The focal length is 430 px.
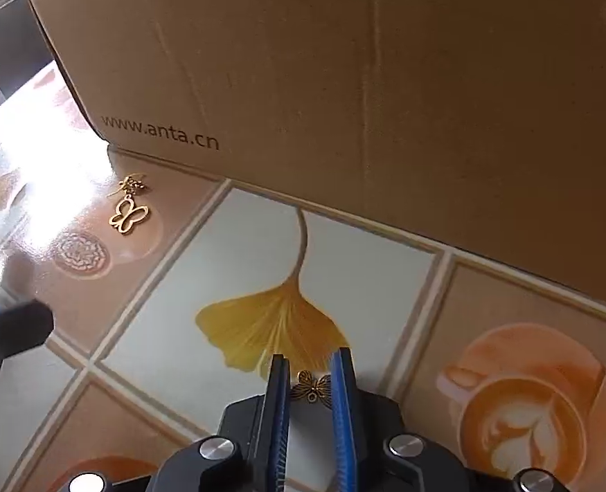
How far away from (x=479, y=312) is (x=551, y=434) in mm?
51

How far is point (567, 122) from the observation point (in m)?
0.09

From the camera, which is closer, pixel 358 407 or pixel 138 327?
pixel 358 407

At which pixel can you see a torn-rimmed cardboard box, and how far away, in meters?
[437, 111], 0.108 meters

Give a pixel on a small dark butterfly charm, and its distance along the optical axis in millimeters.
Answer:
(309, 386), 129 millimeters

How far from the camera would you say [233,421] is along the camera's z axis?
3.63 inches

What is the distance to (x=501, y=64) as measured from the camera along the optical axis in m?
0.09

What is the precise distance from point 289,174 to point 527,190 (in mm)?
91

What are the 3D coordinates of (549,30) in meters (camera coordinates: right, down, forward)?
(0.054, -0.049, 0.075)

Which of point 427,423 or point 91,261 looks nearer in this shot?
point 427,423

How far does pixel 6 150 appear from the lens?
0.25 m

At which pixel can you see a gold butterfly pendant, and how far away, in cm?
[129,214], 18.9 cm

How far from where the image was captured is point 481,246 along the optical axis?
0.481 ft

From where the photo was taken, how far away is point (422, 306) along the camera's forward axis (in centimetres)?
14.5

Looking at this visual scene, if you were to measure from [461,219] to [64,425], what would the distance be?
0.16 meters

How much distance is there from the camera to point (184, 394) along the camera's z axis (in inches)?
5.36

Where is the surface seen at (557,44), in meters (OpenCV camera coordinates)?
(0.057, -0.046, 0.076)

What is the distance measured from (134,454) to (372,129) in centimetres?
13.2

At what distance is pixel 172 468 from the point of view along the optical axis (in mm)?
70
